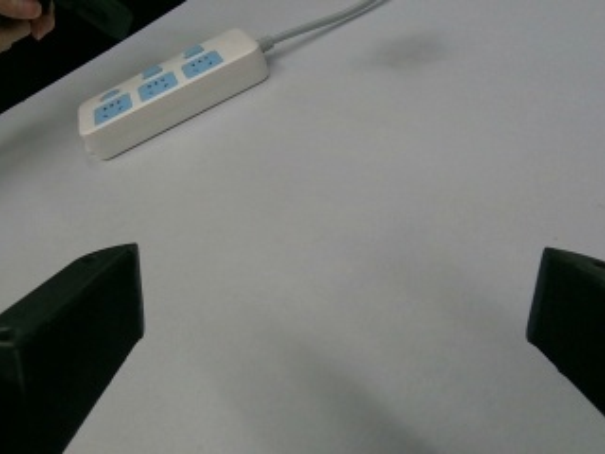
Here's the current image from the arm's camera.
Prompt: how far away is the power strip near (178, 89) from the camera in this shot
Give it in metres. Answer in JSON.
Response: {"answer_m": 0.323}

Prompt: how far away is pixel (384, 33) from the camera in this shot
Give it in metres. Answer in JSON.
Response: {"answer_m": 0.334}

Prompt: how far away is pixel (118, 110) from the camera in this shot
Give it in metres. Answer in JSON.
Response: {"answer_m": 0.327}

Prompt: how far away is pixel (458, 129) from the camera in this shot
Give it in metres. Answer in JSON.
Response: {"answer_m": 0.241}

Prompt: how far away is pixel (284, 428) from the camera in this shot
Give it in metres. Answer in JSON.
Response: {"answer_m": 0.163}

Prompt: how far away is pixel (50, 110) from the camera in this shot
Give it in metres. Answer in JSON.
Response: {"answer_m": 0.450}

